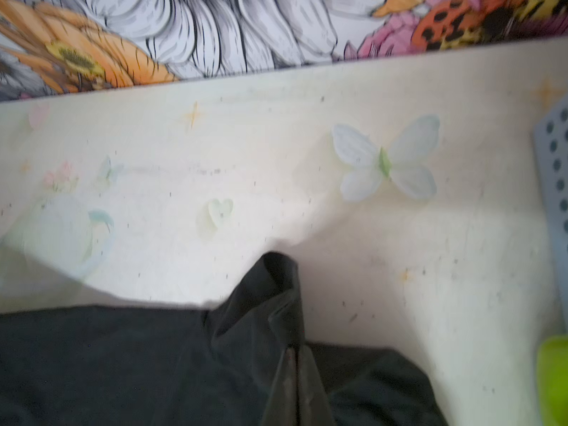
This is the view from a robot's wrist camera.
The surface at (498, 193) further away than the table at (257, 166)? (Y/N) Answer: N
